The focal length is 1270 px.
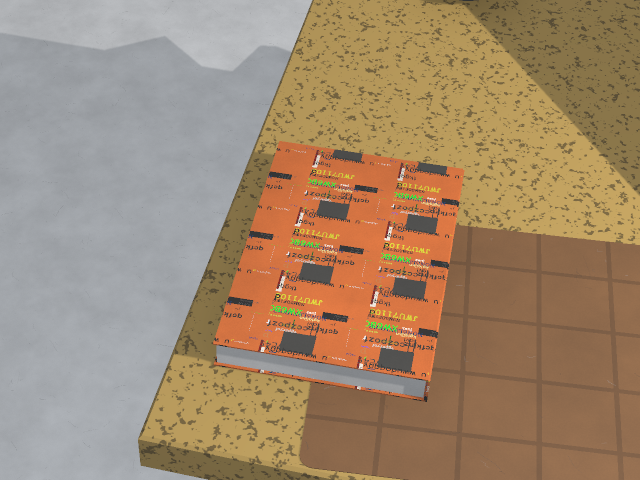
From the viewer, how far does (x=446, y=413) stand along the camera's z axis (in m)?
0.734

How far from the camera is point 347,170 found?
0.851 metres

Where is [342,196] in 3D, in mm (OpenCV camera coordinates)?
(15, -29, 832)

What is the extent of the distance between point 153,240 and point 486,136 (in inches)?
35.49

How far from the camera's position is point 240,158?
186.8 cm

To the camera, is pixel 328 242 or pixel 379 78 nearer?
pixel 328 242

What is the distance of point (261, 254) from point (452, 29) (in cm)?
31.0

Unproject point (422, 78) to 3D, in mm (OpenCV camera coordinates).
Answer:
(77, -122, 958)

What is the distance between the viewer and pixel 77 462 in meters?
1.478

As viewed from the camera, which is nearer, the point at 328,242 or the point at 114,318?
the point at 328,242

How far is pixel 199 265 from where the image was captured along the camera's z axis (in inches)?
67.35

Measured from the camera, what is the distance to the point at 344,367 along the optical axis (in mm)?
735

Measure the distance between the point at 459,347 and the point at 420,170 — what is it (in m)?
0.141

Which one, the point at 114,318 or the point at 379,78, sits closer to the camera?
the point at 379,78

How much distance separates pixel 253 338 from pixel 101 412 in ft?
2.733

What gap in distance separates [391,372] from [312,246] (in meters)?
0.110

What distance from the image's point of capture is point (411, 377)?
2.383 feet

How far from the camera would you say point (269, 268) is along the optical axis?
783 mm

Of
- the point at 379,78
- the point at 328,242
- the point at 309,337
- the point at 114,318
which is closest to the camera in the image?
the point at 309,337

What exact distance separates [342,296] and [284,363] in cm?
5.8

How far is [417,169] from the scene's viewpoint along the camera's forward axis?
85.4 centimetres

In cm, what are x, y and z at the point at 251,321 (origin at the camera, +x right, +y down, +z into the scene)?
(-4.1, 4.8, 75.2)

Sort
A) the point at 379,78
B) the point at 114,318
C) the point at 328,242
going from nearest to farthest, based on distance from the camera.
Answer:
the point at 328,242, the point at 379,78, the point at 114,318
